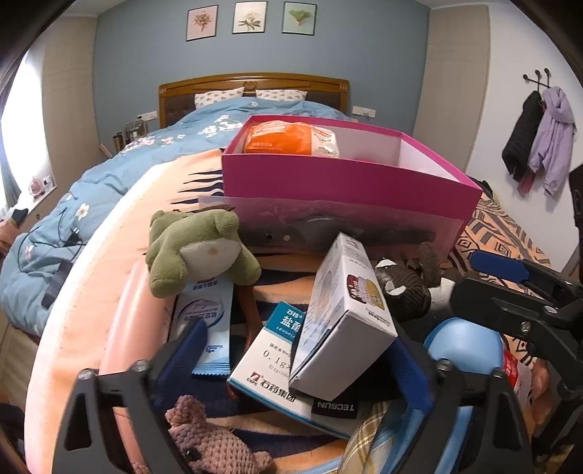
1. the depth at the pink box at (328, 175) (m)? Answer in a sentence.
It's about 0.184 meters away.
2. Which one is more in the foreground, the orange-and-white bag at (291, 140) or the blue sachet at (218, 331)? Tell me briefly.
Going with the blue sachet.
3. Of the green plush frog at (196, 248) and pixel (281, 95), is the latter farther from the camera? Write 1 for yes and 0 for no.
1
4. Could you estimate how far pixel (285, 95) is from the camera (m)? Tell me briefly.
About 1.495 meters.
5. Depth estimate for the white carton at (346, 317), please. I need it in m. Answer in a sentence.
It's roughly 0.076 meters from the lens.
6. I'd like to know which is nearer the camera: pixel (308, 149) or the blue-and-white medicine box at (269, 360). Answer in a sentence.
The blue-and-white medicine box at (269, 360) sits closer.
